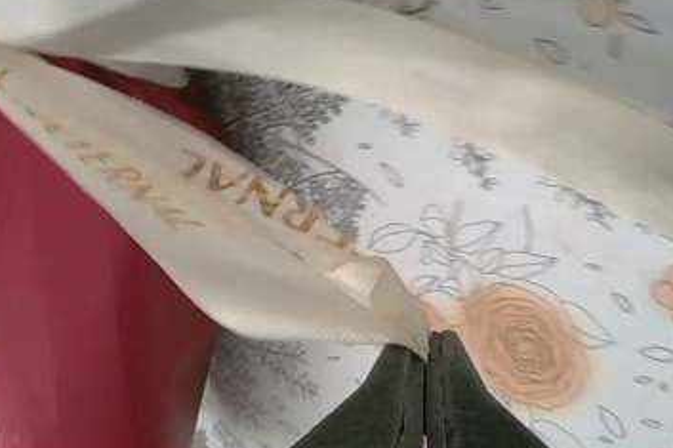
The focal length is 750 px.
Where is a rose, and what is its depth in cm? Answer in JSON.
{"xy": [517, 334], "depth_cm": 20.5}
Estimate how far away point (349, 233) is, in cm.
22.9
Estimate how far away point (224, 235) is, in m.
0.150
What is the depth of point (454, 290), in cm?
21.2
